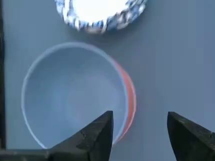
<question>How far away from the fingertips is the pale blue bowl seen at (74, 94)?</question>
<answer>214 mm.</answer>
